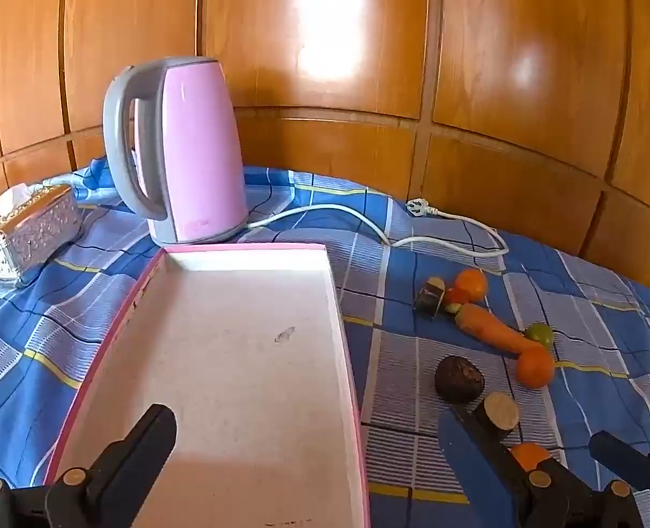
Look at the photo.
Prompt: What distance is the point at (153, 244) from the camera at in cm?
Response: Approximately 41.0 centimeters.

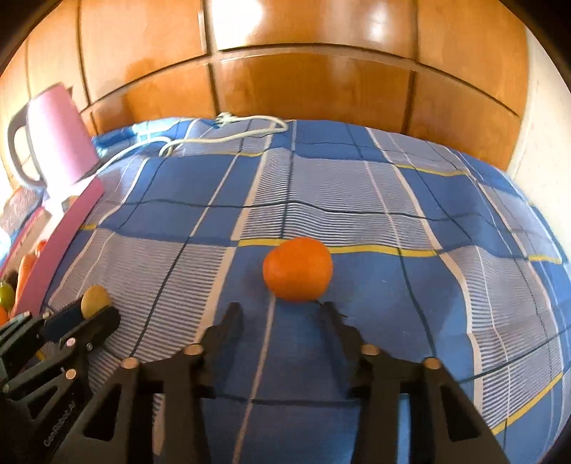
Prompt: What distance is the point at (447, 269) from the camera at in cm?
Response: Approximately 13.6 centimeters.

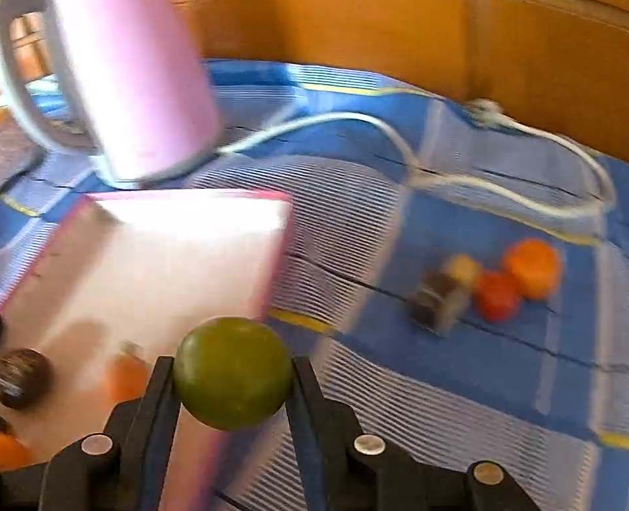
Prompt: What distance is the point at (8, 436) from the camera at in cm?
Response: Approximately 16.0 centimeters.

